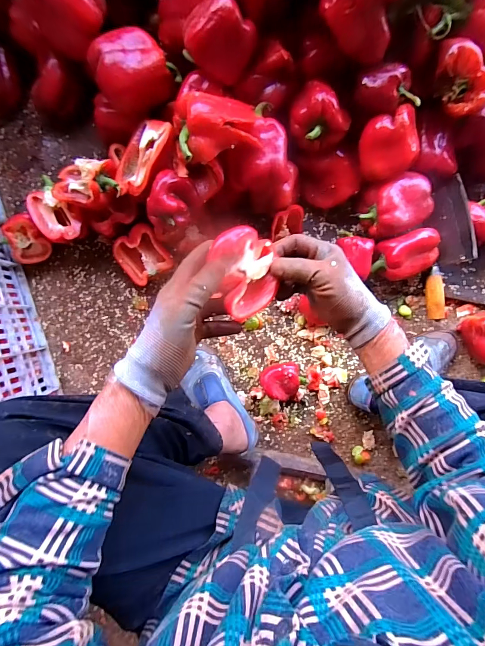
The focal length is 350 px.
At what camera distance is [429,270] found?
2.197 ft

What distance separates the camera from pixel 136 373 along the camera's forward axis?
0.299m

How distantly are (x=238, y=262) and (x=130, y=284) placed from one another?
1.266ft

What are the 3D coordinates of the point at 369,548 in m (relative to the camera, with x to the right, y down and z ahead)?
(0.099, 0.176, 0.272)

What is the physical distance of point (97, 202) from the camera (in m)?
0.567

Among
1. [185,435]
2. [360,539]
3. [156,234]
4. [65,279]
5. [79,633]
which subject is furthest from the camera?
[65,279]

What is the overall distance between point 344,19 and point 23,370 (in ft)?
2.313

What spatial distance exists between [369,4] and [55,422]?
0.633 metres

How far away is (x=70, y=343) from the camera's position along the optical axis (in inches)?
26.60

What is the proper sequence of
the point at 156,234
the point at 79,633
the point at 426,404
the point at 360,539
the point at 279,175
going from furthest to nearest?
the point at 156,234
the point at 279,175
the point at 426,404
the point at 360,539
the point at 79,633

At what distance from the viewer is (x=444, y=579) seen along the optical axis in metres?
0.238

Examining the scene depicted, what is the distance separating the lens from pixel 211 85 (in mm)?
516

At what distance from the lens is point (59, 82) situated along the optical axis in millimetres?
575

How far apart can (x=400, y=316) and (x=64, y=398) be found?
2.012ft

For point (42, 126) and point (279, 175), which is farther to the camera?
point (42, 126)

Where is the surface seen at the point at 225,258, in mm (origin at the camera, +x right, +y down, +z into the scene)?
(-17, -66, 353)

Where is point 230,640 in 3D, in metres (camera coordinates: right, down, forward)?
(-0.007, 0.198, 0.216)

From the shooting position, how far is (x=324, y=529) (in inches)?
14.79

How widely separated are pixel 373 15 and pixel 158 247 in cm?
45.7

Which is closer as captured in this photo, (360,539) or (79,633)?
(79,633)

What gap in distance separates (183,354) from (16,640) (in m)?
0.220

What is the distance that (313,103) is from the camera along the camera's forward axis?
1.720 ft

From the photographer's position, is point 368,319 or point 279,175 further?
point 279,175
